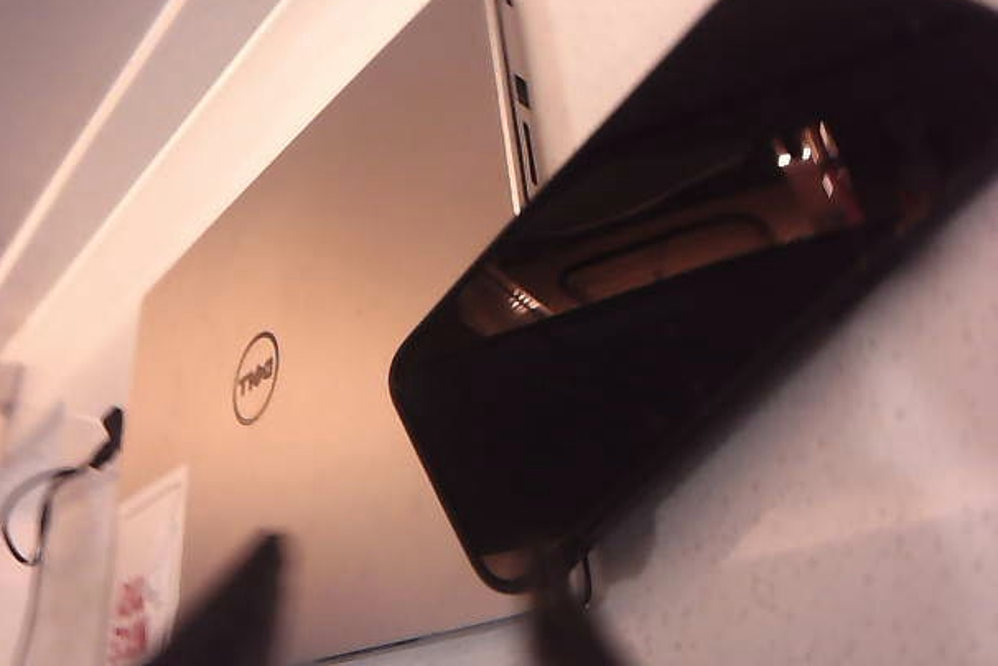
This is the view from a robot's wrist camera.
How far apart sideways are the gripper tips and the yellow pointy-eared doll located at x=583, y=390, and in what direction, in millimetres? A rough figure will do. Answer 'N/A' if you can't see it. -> N/A
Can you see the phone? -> yes
